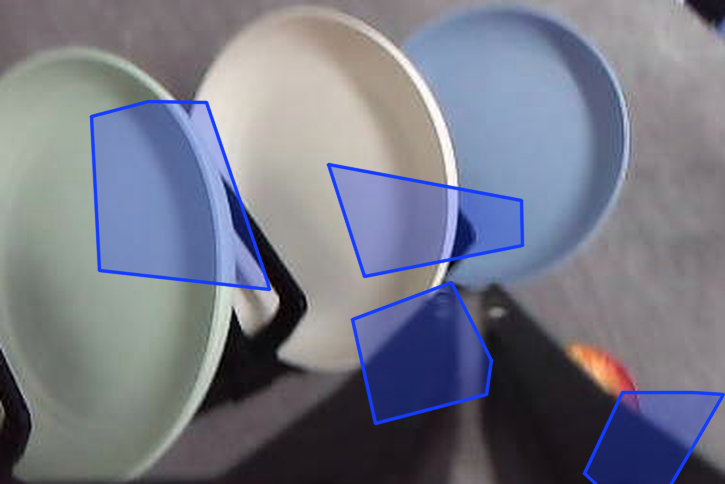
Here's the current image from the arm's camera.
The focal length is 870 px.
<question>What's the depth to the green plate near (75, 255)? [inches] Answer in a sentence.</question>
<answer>The z-distance from the camera to the green plate near (75, 255) is 16.5 inches.</answer>
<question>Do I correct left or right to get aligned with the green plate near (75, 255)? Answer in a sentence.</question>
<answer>In the photo, the green plate near (75, 255) is found to the left of the gripper.</answer>
